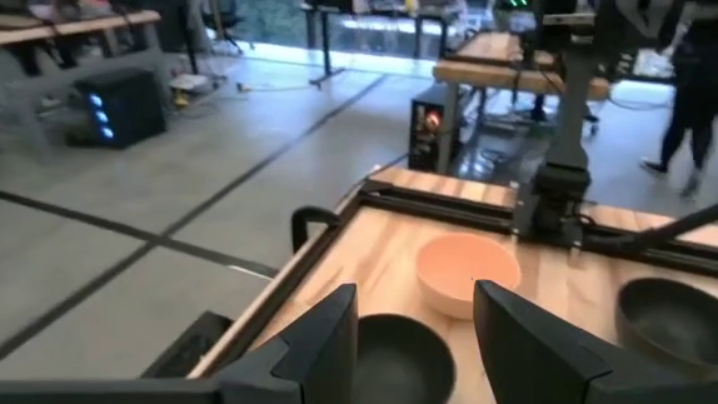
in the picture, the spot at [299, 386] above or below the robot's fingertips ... below
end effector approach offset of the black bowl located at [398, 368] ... 0.31 meters
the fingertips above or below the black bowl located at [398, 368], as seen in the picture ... above
